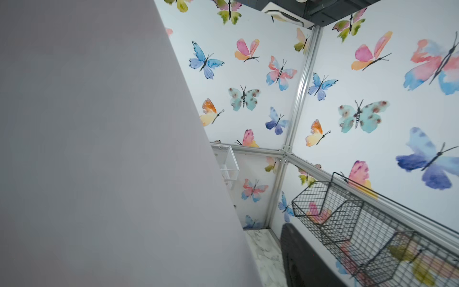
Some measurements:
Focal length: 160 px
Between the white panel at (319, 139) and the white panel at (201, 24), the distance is 61.3 centimeters.
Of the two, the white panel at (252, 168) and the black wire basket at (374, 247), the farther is the white panel.
